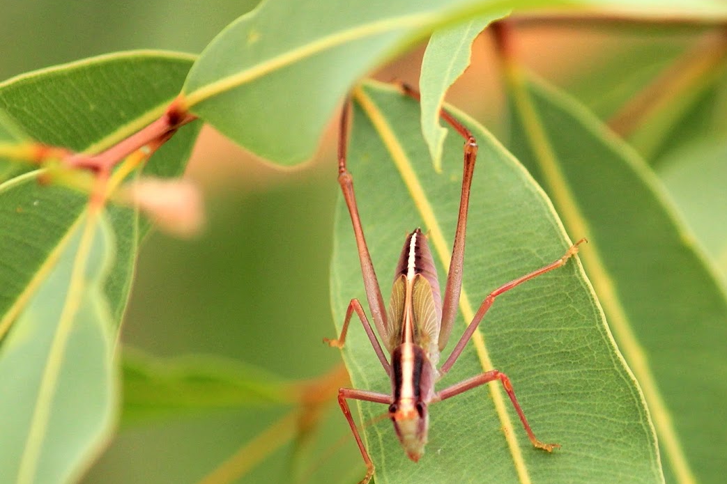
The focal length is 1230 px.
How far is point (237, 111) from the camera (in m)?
0.09
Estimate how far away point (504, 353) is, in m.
0.10
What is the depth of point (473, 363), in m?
0.10
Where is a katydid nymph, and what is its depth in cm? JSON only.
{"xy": [419, 315], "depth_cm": 11.2}
